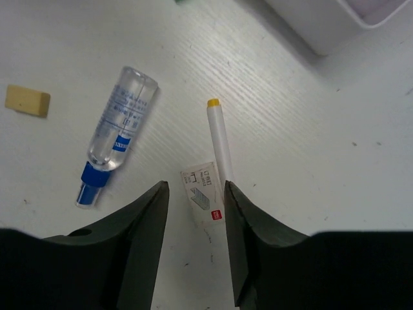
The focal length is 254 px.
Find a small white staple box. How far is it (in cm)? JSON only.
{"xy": [203, 194], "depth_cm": 22.7}
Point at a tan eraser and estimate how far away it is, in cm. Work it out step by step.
Position in the image: (28, 100)
Endpoints: (24, 113), (30, 88)
Apparent span = √((30 − 24)² + (113 − 88)²) = 26 px
True span ≈ 2.3 cm
Distance = focal length × true span ÷ apparent span = 254 × 2.3 ÷ 26 = 22.5 cm
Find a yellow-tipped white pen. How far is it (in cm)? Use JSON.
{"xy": [220, 145], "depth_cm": 23.4}
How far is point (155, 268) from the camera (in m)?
0.116
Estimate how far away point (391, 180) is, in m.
0.232
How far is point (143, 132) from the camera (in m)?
0.238
